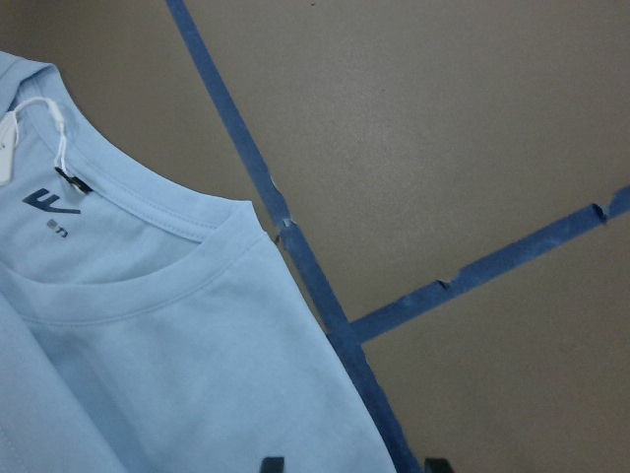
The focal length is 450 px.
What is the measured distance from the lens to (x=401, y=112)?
23.5 cm

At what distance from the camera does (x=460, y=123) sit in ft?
0.75

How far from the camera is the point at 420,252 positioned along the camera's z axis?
20.3 centimetres

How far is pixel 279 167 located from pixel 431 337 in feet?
0.36

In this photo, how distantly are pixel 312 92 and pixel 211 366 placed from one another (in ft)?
0.49

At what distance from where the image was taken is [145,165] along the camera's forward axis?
0.788ft

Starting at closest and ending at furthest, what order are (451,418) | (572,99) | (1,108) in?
(451,418)
(572,99)
(1,108)

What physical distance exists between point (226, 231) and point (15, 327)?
106 mm

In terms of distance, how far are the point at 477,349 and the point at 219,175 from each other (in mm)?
146

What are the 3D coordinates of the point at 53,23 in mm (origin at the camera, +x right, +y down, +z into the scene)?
(-170, -137, 294)

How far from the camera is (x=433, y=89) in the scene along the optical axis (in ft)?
0.78

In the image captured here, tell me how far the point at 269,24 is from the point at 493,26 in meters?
0.13

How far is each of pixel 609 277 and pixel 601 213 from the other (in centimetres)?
3.0

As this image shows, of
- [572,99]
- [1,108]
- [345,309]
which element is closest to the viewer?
[345,309]

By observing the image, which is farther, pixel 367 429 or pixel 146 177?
pixel 146 177

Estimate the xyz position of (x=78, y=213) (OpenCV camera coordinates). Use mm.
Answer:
(-121, -11, 231)

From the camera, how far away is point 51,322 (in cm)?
20.8

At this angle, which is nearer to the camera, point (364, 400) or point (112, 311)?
point (364, 400)

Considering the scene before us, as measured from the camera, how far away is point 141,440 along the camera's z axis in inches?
7.20

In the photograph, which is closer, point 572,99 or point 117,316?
point 117,316

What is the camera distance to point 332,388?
0.18m

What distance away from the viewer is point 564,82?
23.2 cm

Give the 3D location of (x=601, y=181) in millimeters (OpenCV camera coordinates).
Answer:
(130, -24, 207)
